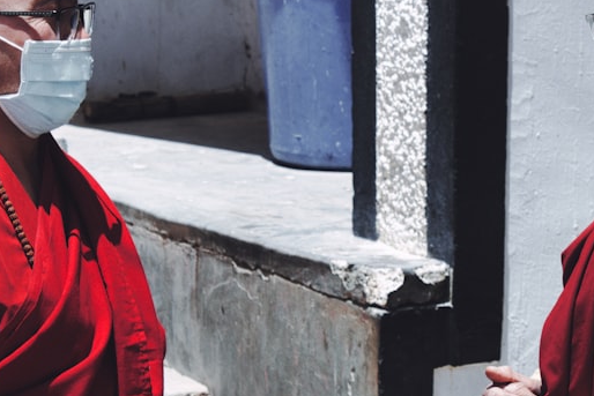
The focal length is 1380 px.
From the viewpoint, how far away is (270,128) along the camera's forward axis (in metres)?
4.64

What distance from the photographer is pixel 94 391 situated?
1.95m

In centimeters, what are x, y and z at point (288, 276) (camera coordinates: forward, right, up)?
(320, -2, -18)

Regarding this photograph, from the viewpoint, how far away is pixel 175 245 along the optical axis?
367 centimetres

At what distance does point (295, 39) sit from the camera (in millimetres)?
4451

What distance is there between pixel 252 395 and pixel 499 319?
2.27 feet

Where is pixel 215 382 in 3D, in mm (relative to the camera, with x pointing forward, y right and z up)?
(3559, -207, -472)

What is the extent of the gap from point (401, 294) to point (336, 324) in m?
0.19

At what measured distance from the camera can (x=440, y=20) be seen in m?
2.93

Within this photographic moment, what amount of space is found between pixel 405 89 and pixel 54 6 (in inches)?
50.4

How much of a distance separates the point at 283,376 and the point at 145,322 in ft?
4.21

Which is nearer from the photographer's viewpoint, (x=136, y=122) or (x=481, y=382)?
(x=481, y=382)

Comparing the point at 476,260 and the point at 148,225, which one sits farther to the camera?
the point at 148,225

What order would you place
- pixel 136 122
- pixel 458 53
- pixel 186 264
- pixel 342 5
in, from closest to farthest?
pixel 458 53
pixel 186 264
pixel 342 5
pixel 136 122

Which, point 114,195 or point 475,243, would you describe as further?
point 114,195

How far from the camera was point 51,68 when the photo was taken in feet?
6.41

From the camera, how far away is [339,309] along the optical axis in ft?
10.00

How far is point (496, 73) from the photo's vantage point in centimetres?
295

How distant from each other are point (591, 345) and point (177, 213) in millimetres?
1971

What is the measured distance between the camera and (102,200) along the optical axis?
2115mm

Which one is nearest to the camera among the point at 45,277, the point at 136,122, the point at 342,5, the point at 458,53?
the point at 45,277

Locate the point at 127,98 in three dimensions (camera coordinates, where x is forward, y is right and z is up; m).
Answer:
(5.85, -0.71, 0.42)

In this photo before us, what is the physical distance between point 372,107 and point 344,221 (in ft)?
1.35
